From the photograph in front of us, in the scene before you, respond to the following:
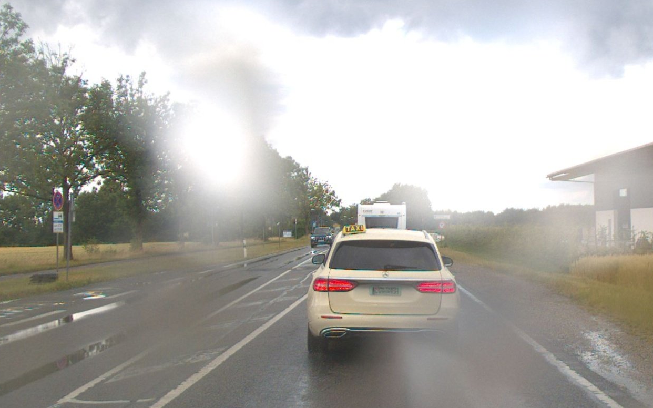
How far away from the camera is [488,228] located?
6079 cm

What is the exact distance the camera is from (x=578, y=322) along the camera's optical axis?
1414cm

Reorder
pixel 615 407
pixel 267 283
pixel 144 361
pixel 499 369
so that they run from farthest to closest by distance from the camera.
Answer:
pixel 267 283 > pixel 144 361 > pixel 499 369 > pixel 615 407

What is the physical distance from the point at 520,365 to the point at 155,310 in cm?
934

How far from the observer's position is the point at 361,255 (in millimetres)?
9455

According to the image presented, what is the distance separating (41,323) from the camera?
15521 mm

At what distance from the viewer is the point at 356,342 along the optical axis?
9.16 m

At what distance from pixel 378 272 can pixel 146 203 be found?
2285 inches

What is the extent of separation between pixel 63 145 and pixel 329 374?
129 ft

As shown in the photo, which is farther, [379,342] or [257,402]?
[379,342]

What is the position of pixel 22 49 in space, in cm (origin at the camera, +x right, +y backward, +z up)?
(-1255, -3660, 612)

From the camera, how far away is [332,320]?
928 cm

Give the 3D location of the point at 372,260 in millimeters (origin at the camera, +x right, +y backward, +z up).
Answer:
(511, -9372, -595)

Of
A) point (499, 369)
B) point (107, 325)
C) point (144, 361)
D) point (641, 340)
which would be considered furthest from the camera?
point (107, 325)

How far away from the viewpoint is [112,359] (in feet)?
33.7

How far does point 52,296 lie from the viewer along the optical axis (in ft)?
77.0

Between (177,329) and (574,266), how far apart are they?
71.5 ft

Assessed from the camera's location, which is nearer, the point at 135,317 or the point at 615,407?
the point at 615,407

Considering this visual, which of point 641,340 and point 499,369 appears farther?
point 641,340

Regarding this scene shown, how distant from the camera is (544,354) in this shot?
33.2 ft

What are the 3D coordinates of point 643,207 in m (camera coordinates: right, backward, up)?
(29.01, -75.81, -0.29)

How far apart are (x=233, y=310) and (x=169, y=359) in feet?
18.9

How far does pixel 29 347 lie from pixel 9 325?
4107 millimetres
